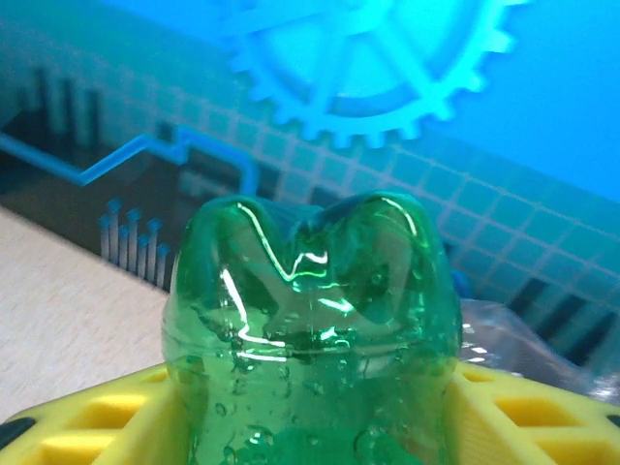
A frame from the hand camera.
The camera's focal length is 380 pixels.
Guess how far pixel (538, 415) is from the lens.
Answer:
Roughly 2.8 in
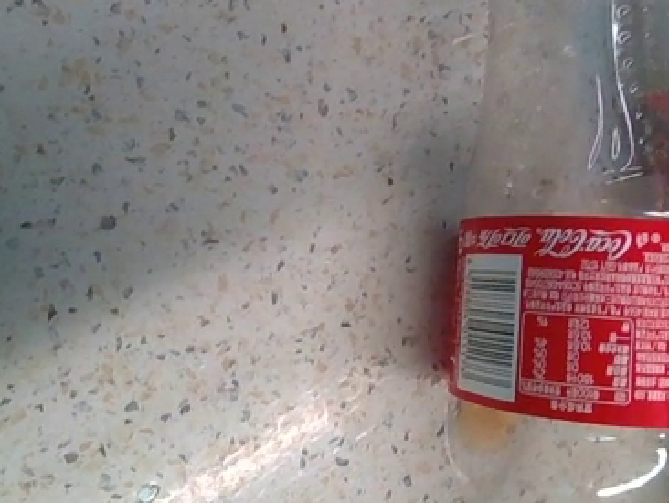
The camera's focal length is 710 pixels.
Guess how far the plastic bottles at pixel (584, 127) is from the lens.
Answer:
Roughly 6.7 in
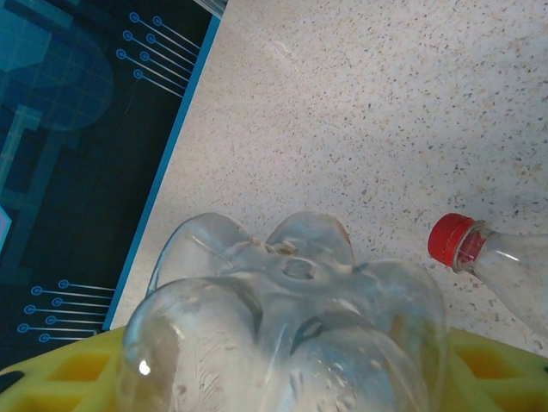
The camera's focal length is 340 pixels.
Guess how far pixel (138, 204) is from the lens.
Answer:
Roughly 27.4 in
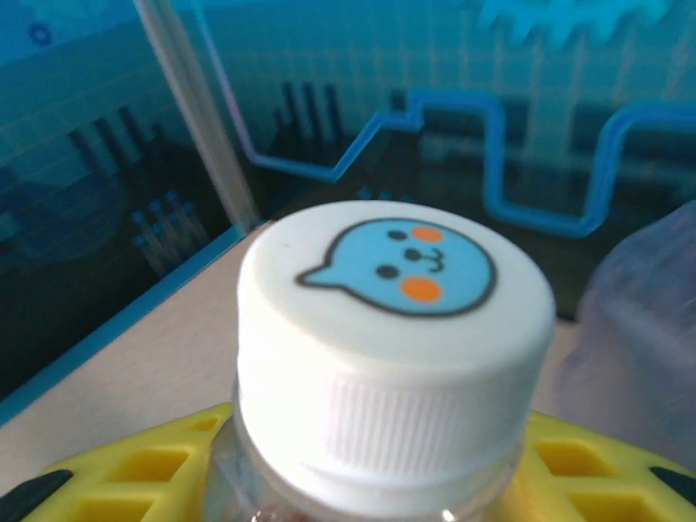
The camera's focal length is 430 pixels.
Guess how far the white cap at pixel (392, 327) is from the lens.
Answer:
Roughly 2.1 in
